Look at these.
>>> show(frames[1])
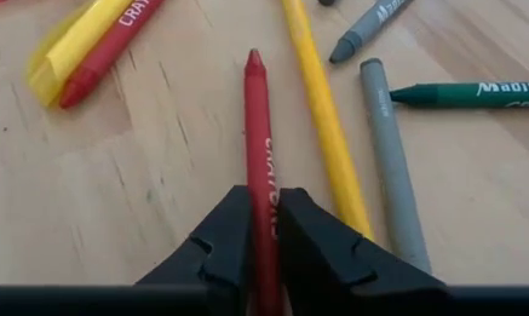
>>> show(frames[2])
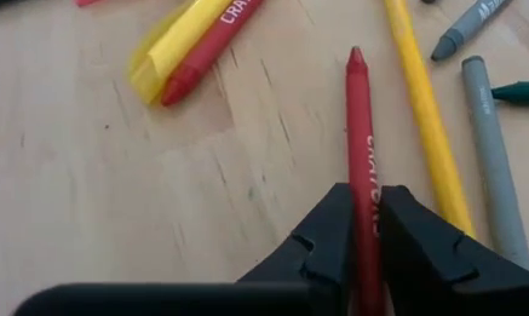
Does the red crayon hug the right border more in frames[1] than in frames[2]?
no
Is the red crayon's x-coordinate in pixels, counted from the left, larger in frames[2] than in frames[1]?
yes
